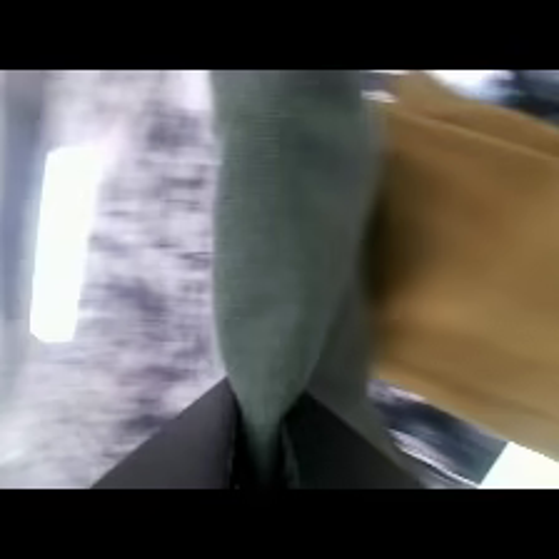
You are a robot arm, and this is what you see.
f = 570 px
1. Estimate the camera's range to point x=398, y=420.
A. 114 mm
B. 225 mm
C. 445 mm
C.
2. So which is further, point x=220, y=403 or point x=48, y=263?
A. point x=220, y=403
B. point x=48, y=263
B.
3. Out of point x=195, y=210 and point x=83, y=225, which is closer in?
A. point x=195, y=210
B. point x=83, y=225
A.
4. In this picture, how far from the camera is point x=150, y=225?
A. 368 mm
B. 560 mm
B.
